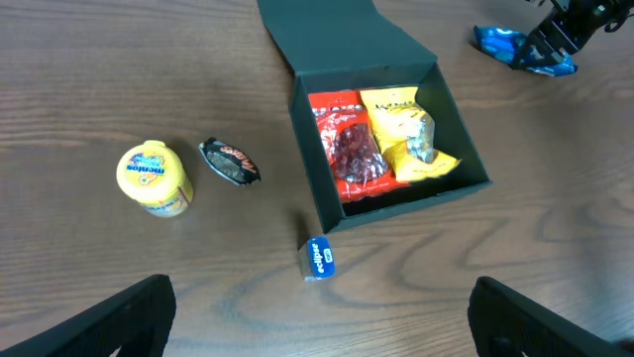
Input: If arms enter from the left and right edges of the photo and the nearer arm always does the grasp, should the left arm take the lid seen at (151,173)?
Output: yes
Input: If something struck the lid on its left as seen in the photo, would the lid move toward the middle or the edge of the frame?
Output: the middle
